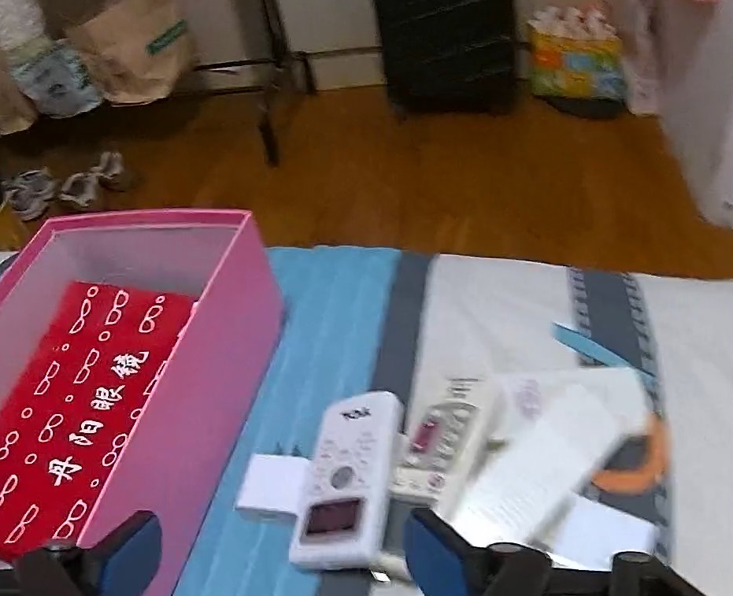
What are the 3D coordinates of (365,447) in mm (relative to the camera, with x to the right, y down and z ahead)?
(0, 93, 358)

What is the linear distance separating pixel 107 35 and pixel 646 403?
4.895 feet

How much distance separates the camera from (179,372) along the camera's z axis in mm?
335

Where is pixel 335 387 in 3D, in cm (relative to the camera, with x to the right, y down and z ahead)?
(-2.2, 6.4, 41.7)

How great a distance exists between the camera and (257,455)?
1.218ft

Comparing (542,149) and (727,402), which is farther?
(542,149)

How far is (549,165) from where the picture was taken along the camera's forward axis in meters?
1.381

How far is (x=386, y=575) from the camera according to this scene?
0.309 metres

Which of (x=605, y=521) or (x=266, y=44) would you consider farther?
(x=266, y=44)

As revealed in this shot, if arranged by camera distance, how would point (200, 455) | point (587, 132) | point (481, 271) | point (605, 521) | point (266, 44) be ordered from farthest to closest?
point (266, 44) → point (587, 132) → point (481, 271) → point (200, 455) → point (605, 521)

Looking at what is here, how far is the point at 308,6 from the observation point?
1.538 m

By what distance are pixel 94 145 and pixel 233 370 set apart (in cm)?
161.4

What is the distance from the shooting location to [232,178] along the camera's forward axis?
4.794 ft

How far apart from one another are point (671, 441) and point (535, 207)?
983mm

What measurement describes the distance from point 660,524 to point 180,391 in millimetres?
309

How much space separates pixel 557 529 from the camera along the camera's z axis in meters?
0.310

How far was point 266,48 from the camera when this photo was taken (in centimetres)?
175.9

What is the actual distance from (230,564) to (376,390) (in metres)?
0.158

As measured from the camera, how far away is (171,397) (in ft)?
1.064

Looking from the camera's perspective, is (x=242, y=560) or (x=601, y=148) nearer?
(x=242, y=560)

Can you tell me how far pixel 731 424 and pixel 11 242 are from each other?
131.3cm

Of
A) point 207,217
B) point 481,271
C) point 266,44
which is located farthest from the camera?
point 266,44

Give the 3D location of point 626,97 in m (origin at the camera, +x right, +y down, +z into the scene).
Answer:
(0.784, -0.617, 1.560)
